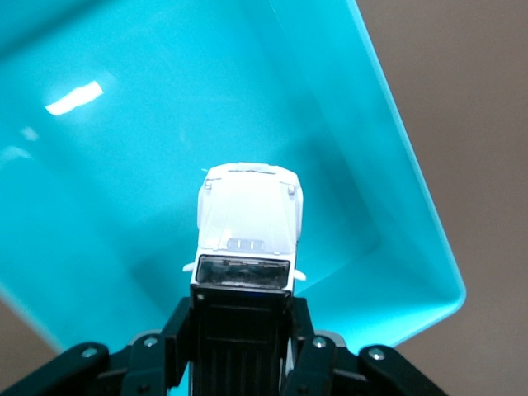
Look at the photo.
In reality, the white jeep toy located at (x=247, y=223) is 5.0 centimeters wide.
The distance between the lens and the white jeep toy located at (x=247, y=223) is 15.1 centimeters.
